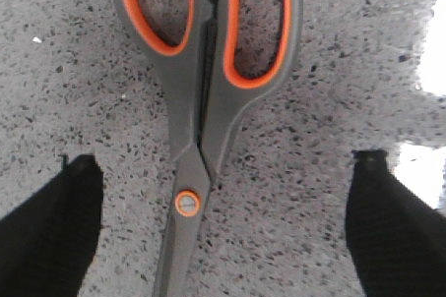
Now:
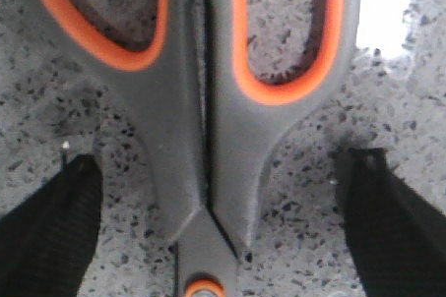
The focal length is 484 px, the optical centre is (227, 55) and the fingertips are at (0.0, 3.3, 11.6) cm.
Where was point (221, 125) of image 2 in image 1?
[212, 96]
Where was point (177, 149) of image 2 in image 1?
[185, 106]
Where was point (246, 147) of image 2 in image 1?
[224, 111]
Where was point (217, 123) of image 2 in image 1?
[209, 95]
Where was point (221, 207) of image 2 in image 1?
[205, 146]
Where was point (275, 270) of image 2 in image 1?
[234, 198]
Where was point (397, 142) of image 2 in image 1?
[319, 127]
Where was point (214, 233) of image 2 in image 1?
[199, 162]
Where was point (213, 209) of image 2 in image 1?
[200, 148]
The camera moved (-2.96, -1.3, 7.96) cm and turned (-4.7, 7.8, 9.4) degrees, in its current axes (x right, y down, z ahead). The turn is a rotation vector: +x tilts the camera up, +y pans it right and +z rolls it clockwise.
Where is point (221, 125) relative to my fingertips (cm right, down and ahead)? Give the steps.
Same point in image 1: (212, 96)
Lens distortion: small
Corrected for the turn = (212, 96) rotated by (4.7, -7.8, -9.4) degrees = (150, 64)
Parallax in x = 150 - 221 = -71 px
Pixels from centre = 150 - 227 = -77 px
Depth = (focal length * move right - pixels from centre * move ahead) / parallax = (484 * (-2.96) - (-77) * 7.96) / (-71) = (-1432.64 - (-612.92)) / (-71) = -819.72 / (-71) = 11.5 cm
Right of the camera = (x - centre x) * depth / focal length = (221 - 227) * 11.5 / 484 = -0.1 cm
Down from the camera = (y - centre y) * depth / focal length = (125 - 55) * 11.5 / 484 = 1.7 cm
From the fingertips = (right, down, depth) - fingertips = (-0.1, 1.7, 11.5) - (0.0, 3.3, 11.6) = (-0.1, -1.6, -0.1) cm
Between the fingers? maybe
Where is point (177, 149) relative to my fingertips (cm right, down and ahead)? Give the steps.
Same point in image 1: (185, 106)
Lens distortion: small
Corrected for the turn = (185, 106) rotated by (4.7, -7.8, -9.4) degrees = (124, 79)
Parallax in y = 79 - 149 = -70 px
Pixels from centre = 79 - 55 = 24 px
Depth = (focal length * move down - pixels from centre * move ahead) / parallax = (484 * (-1.3) - 24 * 7.96) / (-70) = (-629.2 - 191.04) / (-70) = -820.24 / (-70) = 11.7 cm
Right of the camera = (x - centre x) * depth / focal length = (177 - 227) * 11.7 / 484 = -1.2 cm
Down from the camera = (y - centre y) * depth / focal length = (149 - 55) * 11.7 / 484 = 2.3 cm
From the fingertips = (right, down, depth) - fingertips = (-1.2, 2.3, 11.7) - (0.0, 3.3, 11.6) = (-1.2, -1.0, 0.1) cm
Between the fingers? yes
